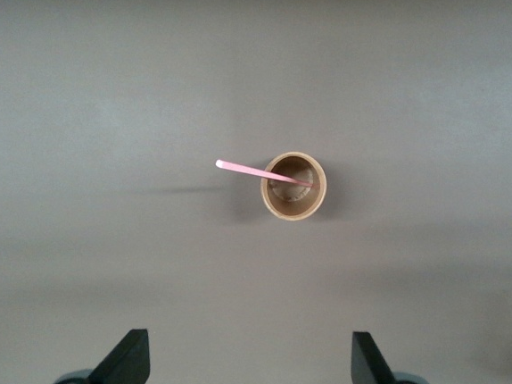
Input: Relative to the claw's center line in the wrist camera, how far up or down is the pink chopstick at (276, 176) (centimetres)?
Output: 7 cm up
Input: Where does the pink chopstick at (276, 176) sit, left or right, with respect to the gripper?
Output: Right
